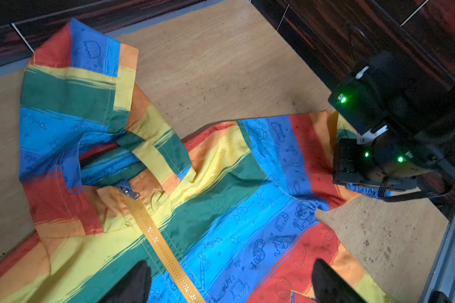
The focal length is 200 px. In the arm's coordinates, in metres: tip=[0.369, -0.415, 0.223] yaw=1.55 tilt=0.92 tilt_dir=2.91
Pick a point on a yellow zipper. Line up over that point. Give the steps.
Yellow zipper: at (164, 247)
Going straight down, the gripper lands at: (186, 257)
Gap right in the picture ~ -0.031 m
Gap up in the picture ~ 0.011 m
Picture right, in the arm's axes = (cos(yaw), sin(yaw)) = (cos(1.55), sin(1.55)) = (0.021, 1.000)
Picture up, in the arm's axes = (-sin(yaw), cos(yaw)) = (-1.000, 0.021)
Move = gap right * picture right + gap up * picture up = -0.031 * (0.021, 1.000) + 0.011 * (-1.000, 0.021) = (-0.012, -0.031) m
Target = tip + move = (0.369, -0.415) + (-0.012, -0.031) = (0.357, -0.446) m
Length of the move = sqrt((-0.012)**2 + (-0.031)**2) = 0.033 m
Already lined up (within 0.02 m)? 0.033 >= 0.02, so no
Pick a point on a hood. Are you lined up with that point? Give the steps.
Hood: at (66, 102)
Going straight down, the gripper lands at: (186, 257)
Gap right in the picture ~ -0.190 m
Gap up in the picture ~ 0.195 m
Picture right, in the arm's axes = (cos(yaw), sin(yaw)) = (cos(1.55), sin(1.55)) = (0.021, 1.000)
Picture up, in the arm's axes = (-sin(yaw), cos(yaw)) = (-1.000, 0.021)
Move = gap right * picture right + gap up * picture up = -0.190 * (0.021, 1.000) + 0.195 * (-1.000, 0.021) = (-0.199, -0.186) m
Target = tip + move = (0.369, -0.415) + (-0.199, -0.186) = (0.170, -0.601) m
Length of the move = sqrt((-0.199)**2 + (-0.186)**2) = 0.272 m
Lined up (within 0.02 m)? 0.272 >= 0.02, so no
